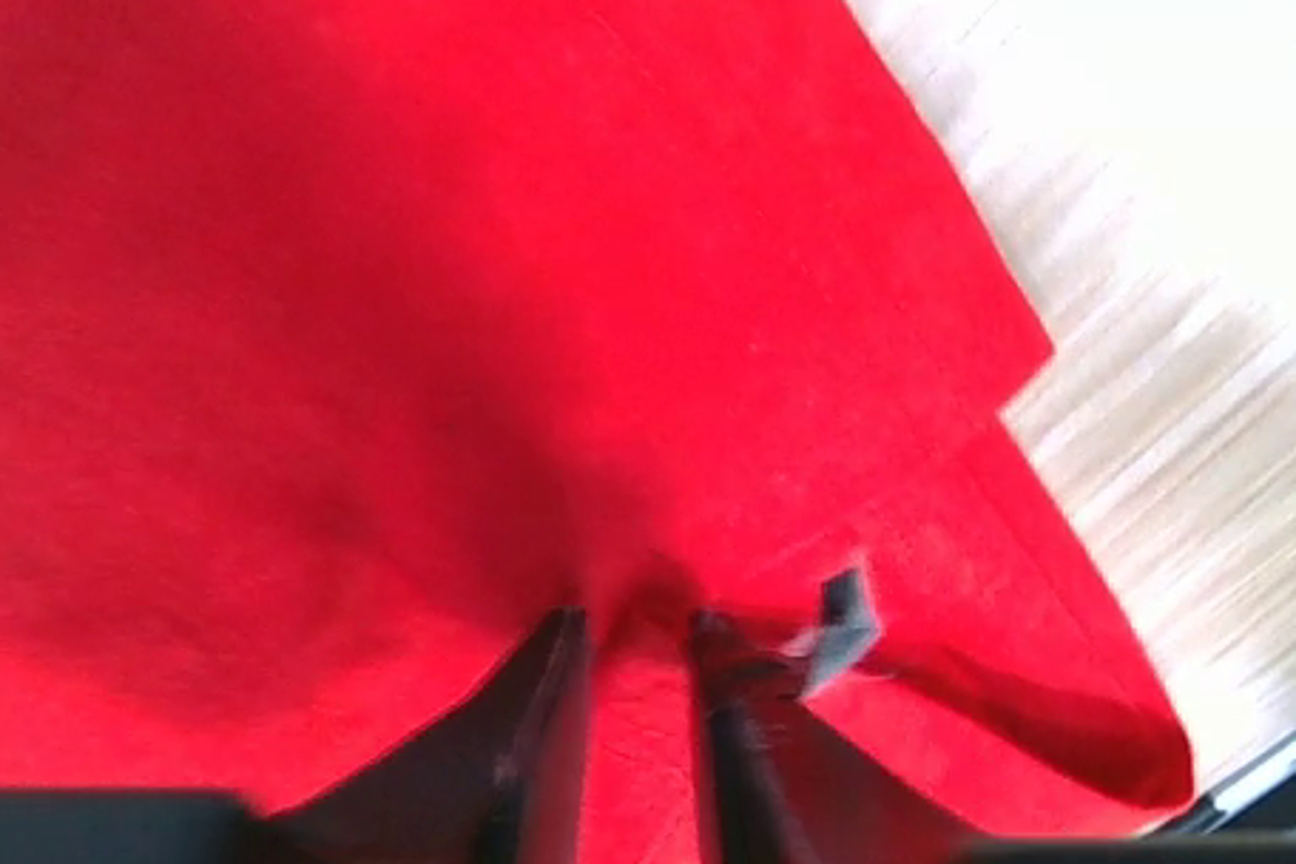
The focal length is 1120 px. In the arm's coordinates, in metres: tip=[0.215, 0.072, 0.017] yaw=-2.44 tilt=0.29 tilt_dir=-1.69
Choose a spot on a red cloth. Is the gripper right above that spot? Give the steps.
Red cloth: pixel (308, 257)
Spot straight below the gripper: (628, 615)
Gap right in the picture ≈ -0.033 m
Gap up in the picture ≈ 0.057 m
Picture right, in the arm's axes = (cos(yaw), sin(yaw)) = (cos(-2.44), sin(-2.44)) = (-0.764, -0.645)
Picture up, in the arm's axes = (-sin(yaw), cos(yaw)) = (0.645, -0.764)
Move = gap right × picture right + gap up × picture up = -0.033 × (-0.764, -0.645) + 0.057 × (0.645, -0.764) = (0.062, -0.022) m
Goal = tip + move = (0.215, 0.072) + (0.062, -0.022) = (0.277, 0.050) m
Distance to move = √(0.062² + (-0.022)²) = 0.066 m
Lined up (within 0.02 m)? 0.066 ≥ 0.02, so no
